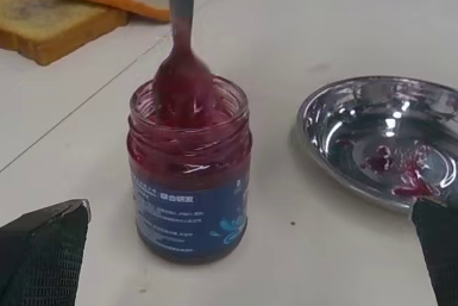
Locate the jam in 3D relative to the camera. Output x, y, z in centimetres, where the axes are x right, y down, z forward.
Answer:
(-1.0, -0.6, 19.1)
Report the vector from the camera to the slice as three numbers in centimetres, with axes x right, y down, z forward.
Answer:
(-16.6, -14.0, 43.6)
